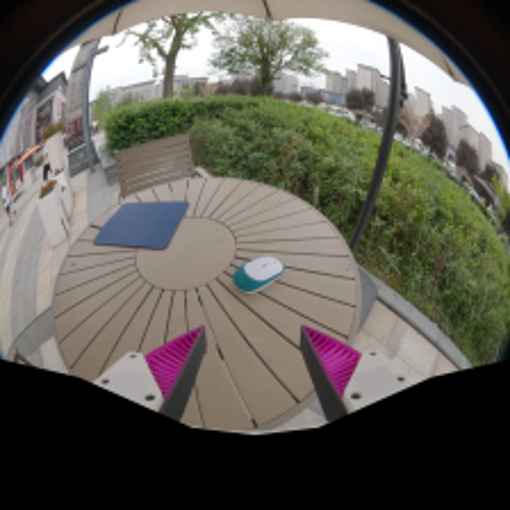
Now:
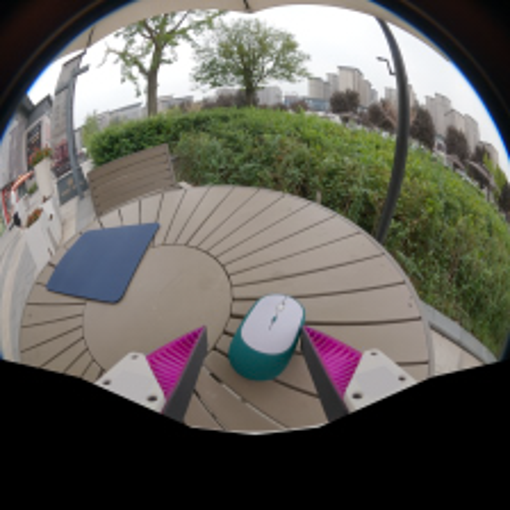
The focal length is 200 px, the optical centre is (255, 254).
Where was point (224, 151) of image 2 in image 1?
[235, 139]
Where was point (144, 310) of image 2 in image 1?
[183, 253]
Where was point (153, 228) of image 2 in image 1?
[184, 205]
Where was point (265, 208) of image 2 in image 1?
[263, 198]
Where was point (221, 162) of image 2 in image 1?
[232, 149]
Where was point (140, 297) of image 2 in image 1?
[179, 246]
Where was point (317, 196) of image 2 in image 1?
[315, 190]
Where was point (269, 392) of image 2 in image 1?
[251, 296]
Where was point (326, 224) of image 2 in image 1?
[303, 213]
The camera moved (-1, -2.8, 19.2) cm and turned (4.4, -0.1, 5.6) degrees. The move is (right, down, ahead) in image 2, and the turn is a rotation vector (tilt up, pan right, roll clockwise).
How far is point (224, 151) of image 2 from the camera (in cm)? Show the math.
Match in image 1: (235, 139)
Lens distortion: too large to triangulate
Depth by eye ≈ 208.6 cm
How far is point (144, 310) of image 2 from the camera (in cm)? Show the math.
Match in image 1: (183, 253)
Lens distortion: too large to triangulate
Depth by eye ≈ 22.2 cm
